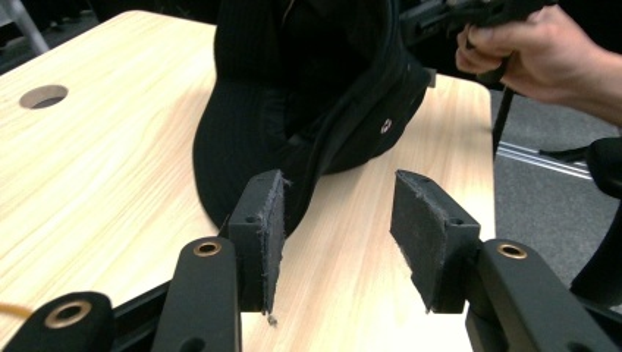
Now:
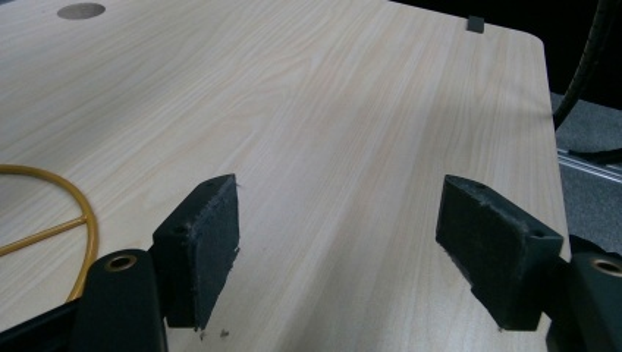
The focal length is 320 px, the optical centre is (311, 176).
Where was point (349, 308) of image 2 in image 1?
out of view
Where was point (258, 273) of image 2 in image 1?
out of view
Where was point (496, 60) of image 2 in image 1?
[446, 120]
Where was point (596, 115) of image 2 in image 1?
[563, 111]
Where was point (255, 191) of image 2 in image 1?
hidden
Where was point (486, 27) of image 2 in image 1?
[438, 79]
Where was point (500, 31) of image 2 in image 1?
[451, 83]
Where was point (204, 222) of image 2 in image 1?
on the gripper
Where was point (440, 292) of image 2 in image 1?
out of view
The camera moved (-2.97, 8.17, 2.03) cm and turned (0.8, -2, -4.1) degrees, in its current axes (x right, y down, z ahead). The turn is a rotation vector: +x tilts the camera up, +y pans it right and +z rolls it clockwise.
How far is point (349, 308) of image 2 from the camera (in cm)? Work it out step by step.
Match in image 1: out of view, so can't triangulate
Depth by eye ~ 16.6 cm
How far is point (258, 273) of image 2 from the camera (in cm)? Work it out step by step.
Match in image 1: out of view, so can't triangulate
Depth by eye ~ 17.5 cm
